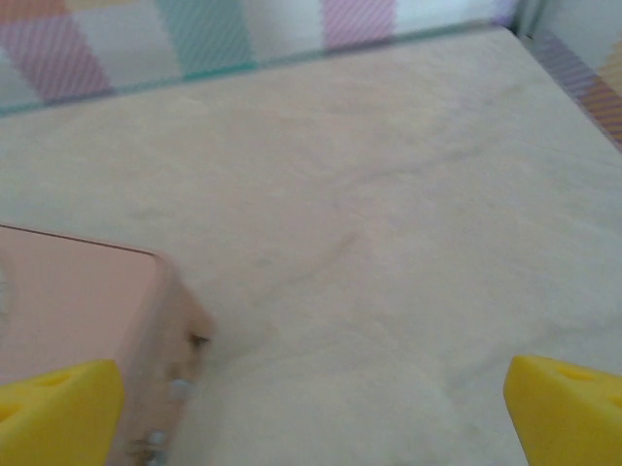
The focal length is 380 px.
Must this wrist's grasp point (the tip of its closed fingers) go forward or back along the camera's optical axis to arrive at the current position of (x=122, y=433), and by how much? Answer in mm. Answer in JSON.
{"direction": "forward", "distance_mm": 87}

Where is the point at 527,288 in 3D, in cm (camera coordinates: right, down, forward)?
(15.3, 3.8, 26.3)

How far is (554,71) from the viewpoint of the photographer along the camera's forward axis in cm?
44.7

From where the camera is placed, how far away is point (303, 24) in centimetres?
44.3

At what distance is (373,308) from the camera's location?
0.27 meters

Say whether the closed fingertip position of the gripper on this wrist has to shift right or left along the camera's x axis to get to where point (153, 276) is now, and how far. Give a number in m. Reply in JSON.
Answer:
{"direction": "left", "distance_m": 0.080}

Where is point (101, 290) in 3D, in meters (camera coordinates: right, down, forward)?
(-0.103, 0.028, 0.191)

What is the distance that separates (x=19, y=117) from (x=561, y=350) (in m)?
0.56

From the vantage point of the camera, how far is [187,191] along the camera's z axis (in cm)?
34.1

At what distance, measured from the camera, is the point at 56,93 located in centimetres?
45.7

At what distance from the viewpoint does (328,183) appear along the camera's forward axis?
33.3 cm

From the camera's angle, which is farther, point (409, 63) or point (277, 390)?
point (409, 63)

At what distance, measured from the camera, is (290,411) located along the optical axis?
0.23 meters

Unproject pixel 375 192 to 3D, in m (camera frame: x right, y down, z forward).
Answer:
(0.058, -0.035, 0.322)

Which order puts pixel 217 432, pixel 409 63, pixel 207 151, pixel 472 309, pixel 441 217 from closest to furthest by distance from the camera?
pixel 217 432, pixel 472 309, pixel 441 217, pixel 207 151, pixel 409 63

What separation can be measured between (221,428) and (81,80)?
0.43m

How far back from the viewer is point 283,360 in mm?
250

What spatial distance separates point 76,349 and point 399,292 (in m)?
0.20

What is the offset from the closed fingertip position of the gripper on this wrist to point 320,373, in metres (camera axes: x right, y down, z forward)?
(0.007, 0.054, 0.151)

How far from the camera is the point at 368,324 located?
25.9 centimetres

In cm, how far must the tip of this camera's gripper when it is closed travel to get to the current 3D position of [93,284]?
15.0

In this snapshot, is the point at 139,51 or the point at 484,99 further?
the point at 139,51

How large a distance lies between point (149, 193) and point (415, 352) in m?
0.26

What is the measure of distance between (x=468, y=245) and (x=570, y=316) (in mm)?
78

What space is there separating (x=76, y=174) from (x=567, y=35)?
0.56 metres

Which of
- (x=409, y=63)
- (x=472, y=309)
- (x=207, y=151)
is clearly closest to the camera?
(x=472, y=309)

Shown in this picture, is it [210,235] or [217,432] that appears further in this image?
[210,235]
